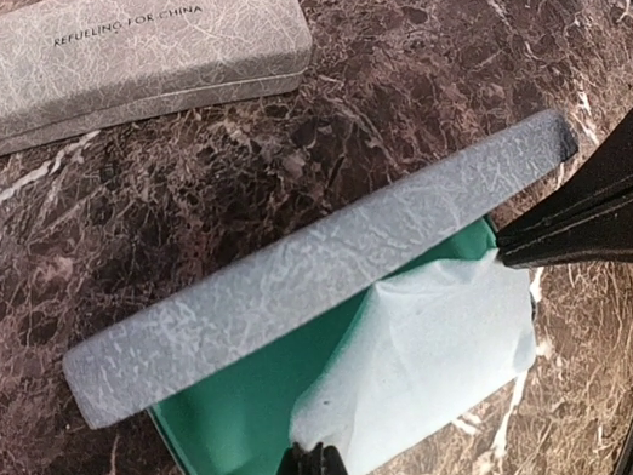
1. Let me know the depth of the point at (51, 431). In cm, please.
Estimated at 13.1 cm.
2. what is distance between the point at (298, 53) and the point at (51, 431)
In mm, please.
roughly 188 mm
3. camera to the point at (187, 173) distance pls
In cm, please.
It's 17.3 cm away.
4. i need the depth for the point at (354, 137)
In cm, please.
About 19.3 cm.
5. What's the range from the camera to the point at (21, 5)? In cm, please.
The point at (21, 5) sits about 18.0 cm away.
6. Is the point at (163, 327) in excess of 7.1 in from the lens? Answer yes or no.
no
